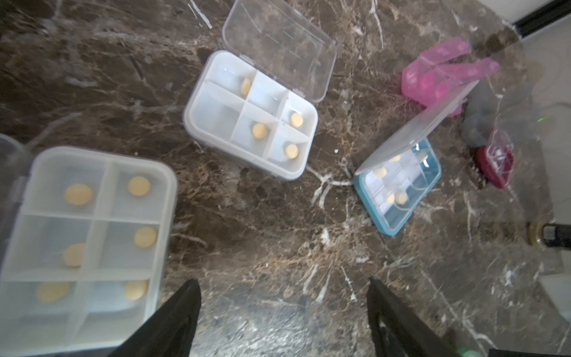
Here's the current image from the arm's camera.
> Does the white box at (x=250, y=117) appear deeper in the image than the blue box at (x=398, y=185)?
No
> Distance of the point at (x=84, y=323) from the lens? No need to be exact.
Looks like 4 inches.
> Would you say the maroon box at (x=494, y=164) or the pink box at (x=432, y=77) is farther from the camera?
The maroon box is farther.
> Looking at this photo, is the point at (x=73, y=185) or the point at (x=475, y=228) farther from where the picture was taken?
The point at (x=475, y=228) is the farther one.
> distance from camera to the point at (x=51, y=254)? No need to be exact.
4 inches or so.
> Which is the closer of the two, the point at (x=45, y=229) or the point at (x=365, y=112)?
The point at (x=45, y=229) is closer to the camera.
